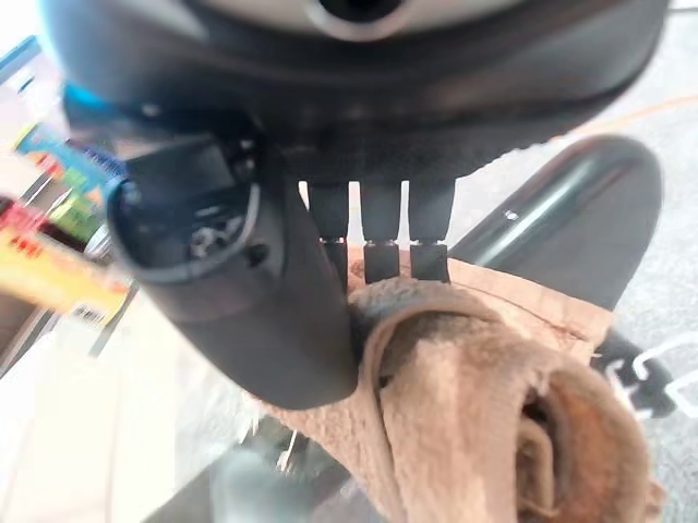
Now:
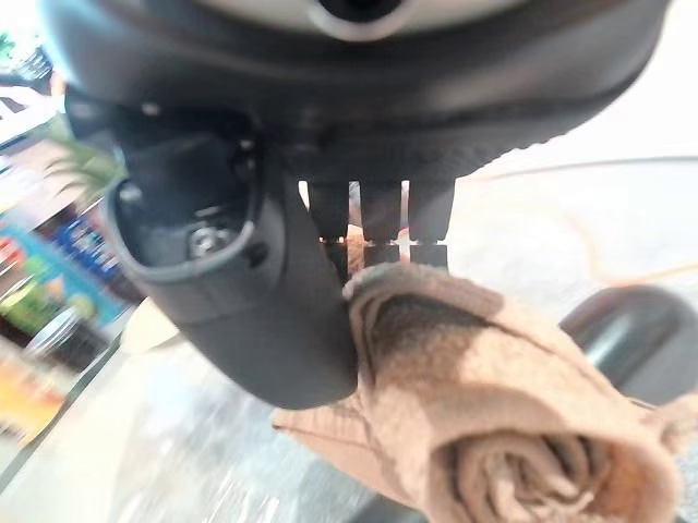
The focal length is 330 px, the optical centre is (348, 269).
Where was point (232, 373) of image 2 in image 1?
on the gripper
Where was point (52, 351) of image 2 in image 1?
[105, 254]
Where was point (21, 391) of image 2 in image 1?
[90, 285]
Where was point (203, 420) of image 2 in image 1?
hidden
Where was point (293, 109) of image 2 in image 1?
on the gripper
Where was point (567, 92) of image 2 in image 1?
on the gripper
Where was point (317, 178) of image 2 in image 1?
on the gripper
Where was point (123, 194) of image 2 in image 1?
on the gripper
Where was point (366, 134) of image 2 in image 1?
on the gripper
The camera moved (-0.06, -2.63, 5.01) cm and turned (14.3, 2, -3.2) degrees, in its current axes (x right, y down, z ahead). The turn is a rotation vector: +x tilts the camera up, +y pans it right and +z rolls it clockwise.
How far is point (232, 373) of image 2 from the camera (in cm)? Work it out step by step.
Same point in image 1: it moves with the camera, so can't triangulate
Estimated depth ~ 7.5 cm
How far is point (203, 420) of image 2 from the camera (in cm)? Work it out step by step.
Same point in image 1: hidden, so can't triangulate
Estimated depth ~ 27.3 cm
